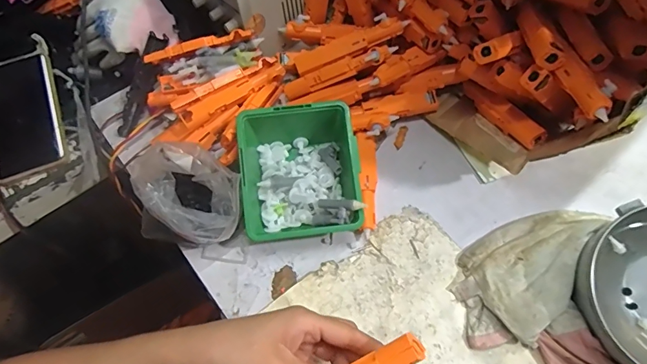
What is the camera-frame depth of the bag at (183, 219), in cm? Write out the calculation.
Opposite edges: (130, 179), (240, 179)
True size parallel to the image plane ≈ 10.5 cm
Size in pixels = 240 − 130 = 110 px
Focal length ≈ 420 px
Distance from the camera = focal length × true size ÷ size in pixels = 420 × 10.5 ÷ 110 = 40.1 cm
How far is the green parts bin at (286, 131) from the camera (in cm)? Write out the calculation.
Opposite edges: (293, 105), (306, 237)
True size parallel to the image plane ≈ 13.2 cm
Size in pixels = √((306 − 293)² + (237 − 105)²) = 133 px
Distance from the camera = focal length × true size ÷ size in pixels = 420 × 13.2 ÷ 133 = 41.7 cm
